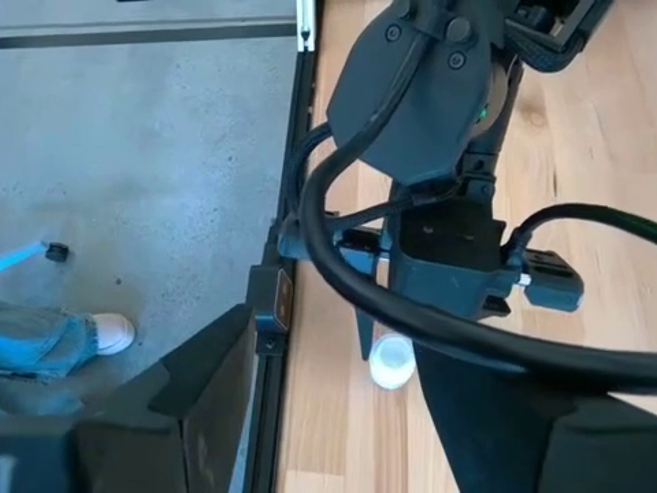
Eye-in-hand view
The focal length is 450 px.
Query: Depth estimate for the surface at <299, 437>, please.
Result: 35.3 cm
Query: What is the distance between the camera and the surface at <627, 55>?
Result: 47.7 cm
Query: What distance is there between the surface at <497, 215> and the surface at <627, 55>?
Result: 24.2 cm
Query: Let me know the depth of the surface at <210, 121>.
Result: 154.7 cm
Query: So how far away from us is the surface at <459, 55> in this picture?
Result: 16.4 cm
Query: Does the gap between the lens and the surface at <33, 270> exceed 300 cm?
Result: no
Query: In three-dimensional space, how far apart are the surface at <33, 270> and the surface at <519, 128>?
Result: 147.0 cm
